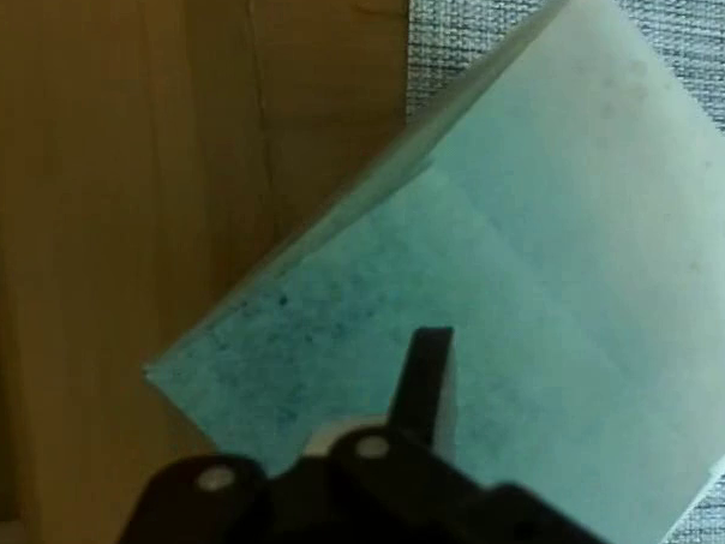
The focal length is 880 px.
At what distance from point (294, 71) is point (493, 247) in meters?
0.14

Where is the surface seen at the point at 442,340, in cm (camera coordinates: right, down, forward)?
(1.4, 1.2, 15.0)

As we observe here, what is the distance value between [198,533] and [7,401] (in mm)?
211

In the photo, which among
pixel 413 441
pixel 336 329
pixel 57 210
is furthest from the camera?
pixel 57 210

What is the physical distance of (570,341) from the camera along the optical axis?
0.623 feet

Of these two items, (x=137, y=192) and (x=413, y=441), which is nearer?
(x=413, y=441)

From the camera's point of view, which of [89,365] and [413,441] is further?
[89,365]

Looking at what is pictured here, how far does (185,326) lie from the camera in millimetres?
297

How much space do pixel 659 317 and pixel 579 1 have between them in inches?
2.91

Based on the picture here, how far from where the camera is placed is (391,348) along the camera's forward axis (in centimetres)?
18.6

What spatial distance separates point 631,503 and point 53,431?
18.3cm

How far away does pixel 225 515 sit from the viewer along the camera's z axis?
4.17 inches

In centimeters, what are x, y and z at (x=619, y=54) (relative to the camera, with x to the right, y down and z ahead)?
(5.8, -4.9, 19.2)

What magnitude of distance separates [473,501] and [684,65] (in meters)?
0.26

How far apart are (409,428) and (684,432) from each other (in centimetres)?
9.5

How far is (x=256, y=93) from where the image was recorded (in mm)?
299

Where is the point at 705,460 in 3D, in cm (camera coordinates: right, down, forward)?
(7.8, 4.4, 19.4)

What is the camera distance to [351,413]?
18.6 centimetres

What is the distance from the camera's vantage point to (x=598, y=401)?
0.626ft

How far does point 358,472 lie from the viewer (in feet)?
0.37

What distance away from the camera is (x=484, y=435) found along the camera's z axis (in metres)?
0.19

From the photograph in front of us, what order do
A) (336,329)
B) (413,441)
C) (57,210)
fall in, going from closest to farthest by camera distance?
(413,441) → (336,329) → (57,210)
